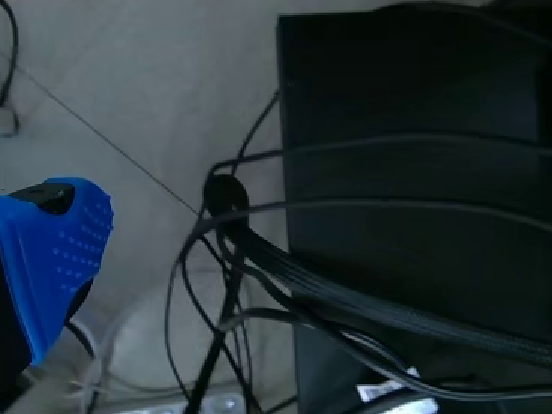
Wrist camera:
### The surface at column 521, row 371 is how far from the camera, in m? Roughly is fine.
The surface at column 521, row 371 sits about 0.34 m away.

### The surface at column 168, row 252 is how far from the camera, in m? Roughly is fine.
The surface at column 168, row 252 sits about 0.82 m away.

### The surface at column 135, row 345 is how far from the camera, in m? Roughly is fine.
The surface at column 135, row 345 sits about 0.81 m away.

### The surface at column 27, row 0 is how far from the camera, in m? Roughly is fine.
The surface at column 27, row 0 sits about 0.79 m away.

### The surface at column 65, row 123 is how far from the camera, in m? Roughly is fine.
The surface at column 65, row 123 sits about 0.80 m away.

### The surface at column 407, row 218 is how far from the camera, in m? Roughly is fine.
The surface at column 407, row 218 sits about 0.34 m away.

